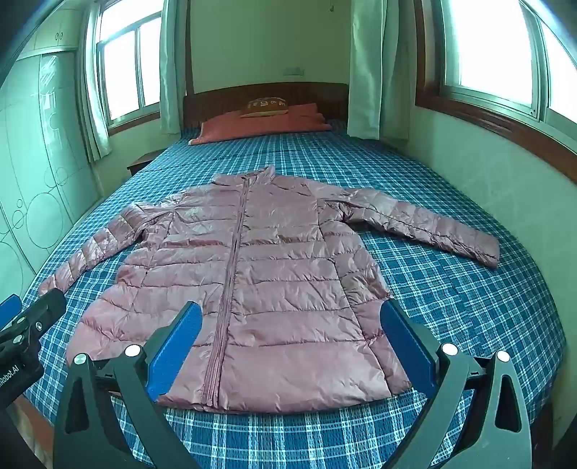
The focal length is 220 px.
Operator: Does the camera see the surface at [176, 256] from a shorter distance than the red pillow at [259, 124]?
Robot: Yes.
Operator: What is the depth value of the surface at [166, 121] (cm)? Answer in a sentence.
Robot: Seen from the camera, the surface at [166, 121] lies at a depth of 160.0 cm.
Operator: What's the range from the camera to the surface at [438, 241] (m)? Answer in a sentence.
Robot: From where the picture was taken, the surface at [438, 241] is about 0.337 m away.
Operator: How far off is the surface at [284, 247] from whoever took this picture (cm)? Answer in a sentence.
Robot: The distance from the camera to the surface at [284, 247] is 34.6 cm.
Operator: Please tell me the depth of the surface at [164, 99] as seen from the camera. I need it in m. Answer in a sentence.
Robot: The estimated depth of the surface at [164, 99] from the camera is 1.465 m.
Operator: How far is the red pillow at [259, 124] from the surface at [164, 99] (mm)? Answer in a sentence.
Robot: Measured in 3D, the distance from the red pillow at [259, 124] to the surface at [164, 99] is 1029 mm.
